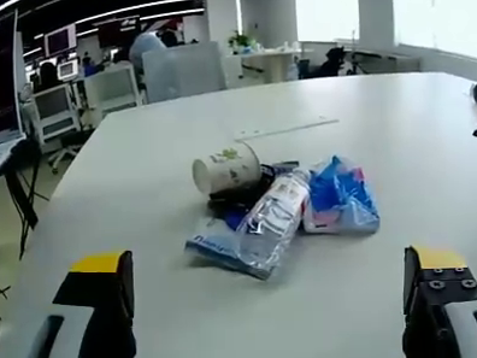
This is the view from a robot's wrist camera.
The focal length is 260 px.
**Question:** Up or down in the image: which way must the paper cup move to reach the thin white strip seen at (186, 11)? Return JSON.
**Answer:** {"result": "up"}

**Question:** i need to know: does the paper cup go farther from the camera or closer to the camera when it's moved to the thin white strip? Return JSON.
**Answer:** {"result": "farther"}

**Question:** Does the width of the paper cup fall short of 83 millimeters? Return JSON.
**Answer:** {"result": true}

